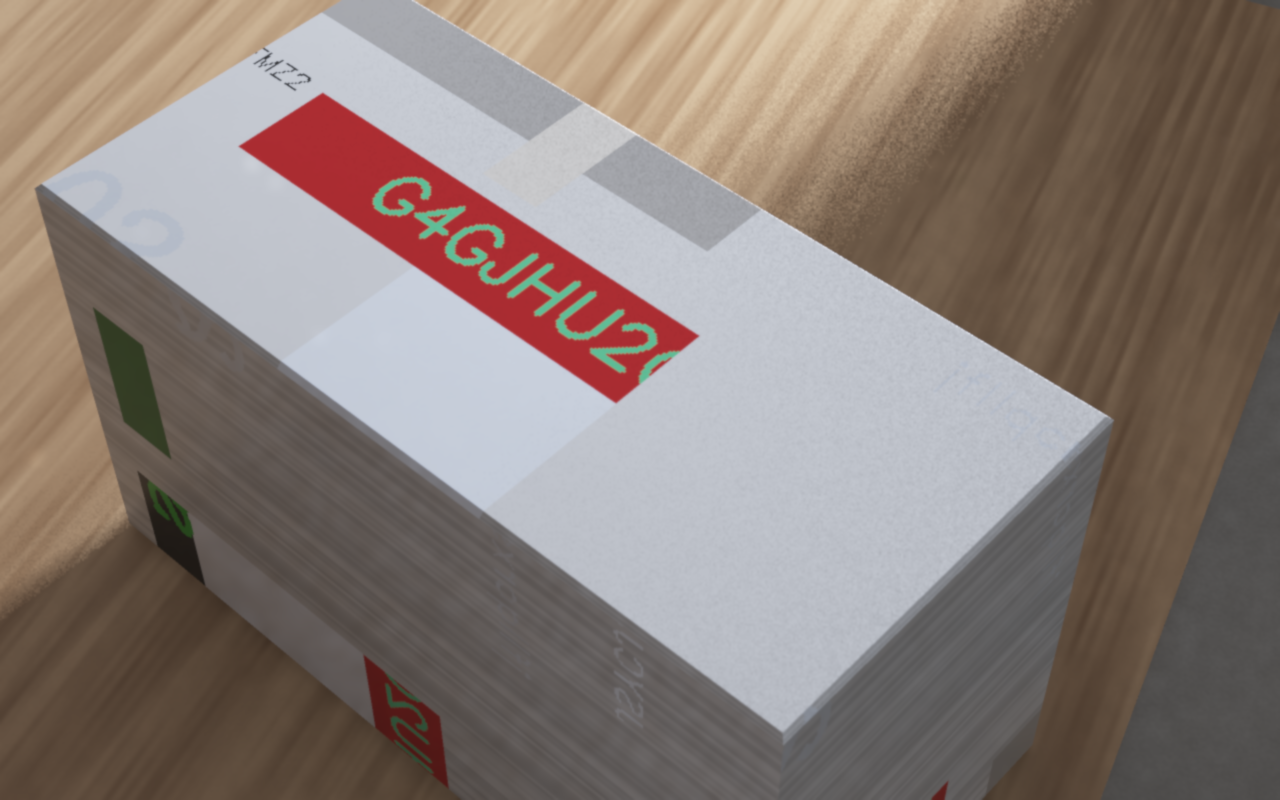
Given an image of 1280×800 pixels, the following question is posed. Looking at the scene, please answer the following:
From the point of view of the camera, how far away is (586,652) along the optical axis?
249 mm

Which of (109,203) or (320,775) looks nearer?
(109,203)

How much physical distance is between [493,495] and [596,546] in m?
0.01

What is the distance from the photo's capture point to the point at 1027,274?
14.98 inches

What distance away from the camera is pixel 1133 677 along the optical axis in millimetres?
322

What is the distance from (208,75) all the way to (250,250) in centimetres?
15.1

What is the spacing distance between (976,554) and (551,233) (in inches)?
2.89

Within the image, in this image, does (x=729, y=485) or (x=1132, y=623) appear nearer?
(x=729, y=485)

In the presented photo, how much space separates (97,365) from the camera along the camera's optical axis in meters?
0.31

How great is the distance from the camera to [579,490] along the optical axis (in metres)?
0.25

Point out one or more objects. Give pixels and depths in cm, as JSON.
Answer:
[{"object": "box", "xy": [564, 437], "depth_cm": 25.6}]

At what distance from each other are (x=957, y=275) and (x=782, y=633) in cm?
15.7

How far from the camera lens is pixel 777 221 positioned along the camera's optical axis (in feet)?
0.92

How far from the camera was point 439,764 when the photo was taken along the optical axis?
304 mm

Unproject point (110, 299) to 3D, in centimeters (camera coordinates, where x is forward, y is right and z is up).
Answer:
(29.1, -7.3, 1.4)

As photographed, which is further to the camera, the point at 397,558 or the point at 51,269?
the point at 51,269

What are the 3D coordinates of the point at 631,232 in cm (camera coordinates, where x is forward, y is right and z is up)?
(28.0, -0.1, 2.2)

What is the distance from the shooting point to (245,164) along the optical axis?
0.29 meters
